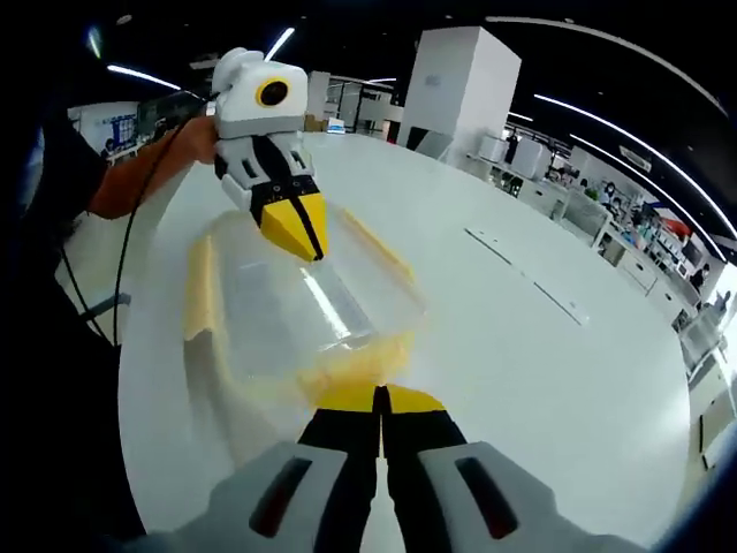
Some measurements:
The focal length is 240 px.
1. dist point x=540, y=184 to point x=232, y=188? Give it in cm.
~257.5 centimeters
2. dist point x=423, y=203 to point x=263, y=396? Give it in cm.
~52.1 centimeters
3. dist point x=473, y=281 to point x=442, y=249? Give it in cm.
~8.4 centimeters
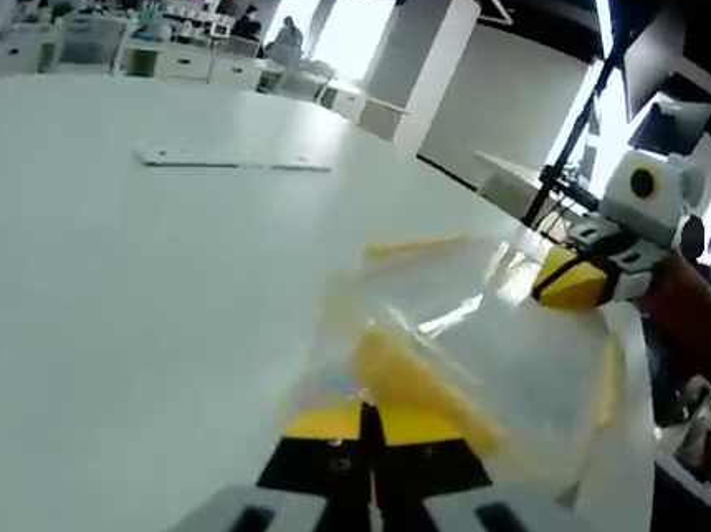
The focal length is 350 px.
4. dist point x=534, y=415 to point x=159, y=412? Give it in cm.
~16.2 centimeters
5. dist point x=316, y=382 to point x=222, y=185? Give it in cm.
~25.6 centimeters
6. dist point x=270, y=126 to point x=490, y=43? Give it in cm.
~515.5 centimeters
